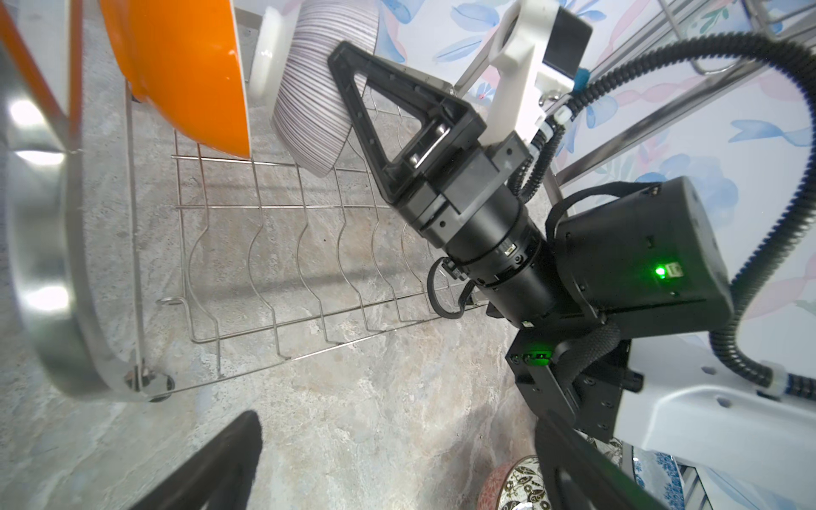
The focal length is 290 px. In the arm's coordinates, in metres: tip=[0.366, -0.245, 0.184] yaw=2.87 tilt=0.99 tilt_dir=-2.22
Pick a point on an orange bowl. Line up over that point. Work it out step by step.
Orange bowl: pixel (174, 39)
Where the gripper would land: (292, 412)
Gap right in the picture ≈ -0.107 m
Gap up in the picture ≈ 0.160 m
Picture right, in the arm's axes = (cos(yaw), sin(yaw)) = (cos(2.87), sin(2.87)) = (-0.963, 0.268)
Picture up, in the arm's axes = (-sin(yaw), cos(yaw)) = (-0.268, -0.963)
Move = gap right · picture right + gap up · picture up = -0.107 · (-0.963, 0.268) + 0.160 · (-0.268, -0.963) = (0.060, -0.183) m
Target = tip + move = (0.366, -0.245) + (0.060, -0.183) = (0.426, -0.428) m
Length of the move = √(0.060² + (-0.183)²) = 0.193 m
Lined up before moving (within 0.02 m)? 0.193 ≥ 0.02, so no
